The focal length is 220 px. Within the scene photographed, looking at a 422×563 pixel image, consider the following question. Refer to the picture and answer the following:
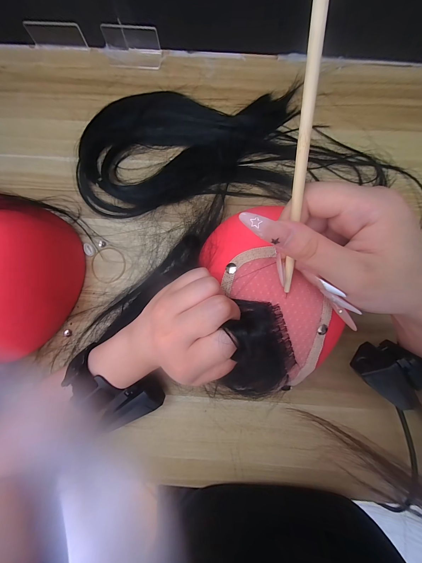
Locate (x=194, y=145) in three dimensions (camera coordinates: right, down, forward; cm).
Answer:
(-2.4, -19.7, 32.0)

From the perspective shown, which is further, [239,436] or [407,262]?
[239,436]

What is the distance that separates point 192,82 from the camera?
33.6 centimetres

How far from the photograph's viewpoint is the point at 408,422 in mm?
237

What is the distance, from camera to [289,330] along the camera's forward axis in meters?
0.168

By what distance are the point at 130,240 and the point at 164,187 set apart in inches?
3.42

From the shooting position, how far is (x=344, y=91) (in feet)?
1.072

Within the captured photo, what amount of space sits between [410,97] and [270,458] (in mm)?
528

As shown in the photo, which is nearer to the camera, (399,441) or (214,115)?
(399,441)

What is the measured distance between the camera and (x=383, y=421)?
0.256 meters

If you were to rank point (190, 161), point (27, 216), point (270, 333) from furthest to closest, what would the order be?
point (190, 161) > point (27, 216) > point (270, 333)

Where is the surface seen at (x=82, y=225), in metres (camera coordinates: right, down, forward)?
(-0.178, -0.077, 0.306)

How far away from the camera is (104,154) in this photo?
1.034ft

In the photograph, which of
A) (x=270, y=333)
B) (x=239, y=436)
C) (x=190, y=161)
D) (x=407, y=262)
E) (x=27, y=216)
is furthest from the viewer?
(x=190, y=161)

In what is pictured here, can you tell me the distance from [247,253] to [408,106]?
0.377 metres

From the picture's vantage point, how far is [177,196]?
31.0 centimetres

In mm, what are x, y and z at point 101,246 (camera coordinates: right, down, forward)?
(-148, -47, 301)

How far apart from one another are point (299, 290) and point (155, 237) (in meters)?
0.207

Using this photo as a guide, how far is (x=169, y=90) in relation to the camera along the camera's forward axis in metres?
0.335

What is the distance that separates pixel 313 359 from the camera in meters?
0.176

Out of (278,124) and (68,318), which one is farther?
(278,124)

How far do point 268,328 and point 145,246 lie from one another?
0.204 m

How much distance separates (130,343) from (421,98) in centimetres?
51.2
